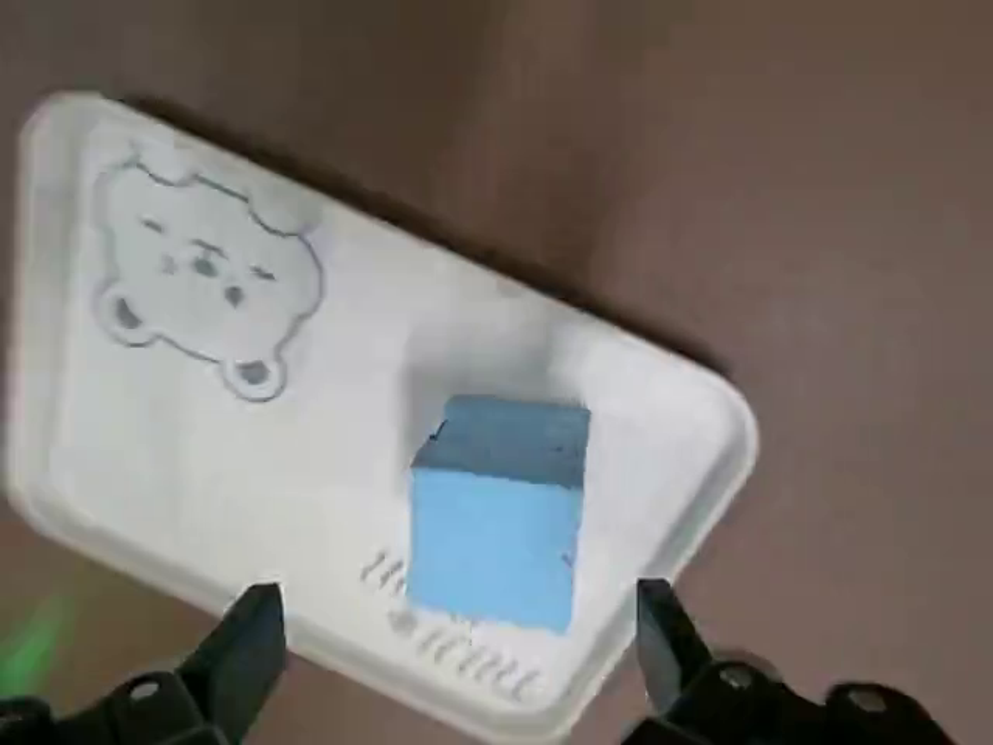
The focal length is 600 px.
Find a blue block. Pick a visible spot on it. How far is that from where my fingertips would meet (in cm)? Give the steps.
Where the fingertips would meet: pixel (465, 585), depth ~ 15.6 cm
Blue block: pixel (492, 539), depth ~ 21.0 cm
Ahead = object depth - fingertip depth = 21.0 - 15.6 = 5.4 cm
Right of the fingertips ~ 0.6 cm
Down from the fingertips ~ 0.3 cm
Total distance = sqrt(ahead**2 + right**2 + down**2) = sqrt(5.4**2 + 0.6**2 + 0.3**2) = 5.4 cm
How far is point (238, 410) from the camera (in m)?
0.289
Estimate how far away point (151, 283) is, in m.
0.273
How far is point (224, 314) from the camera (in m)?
0.272
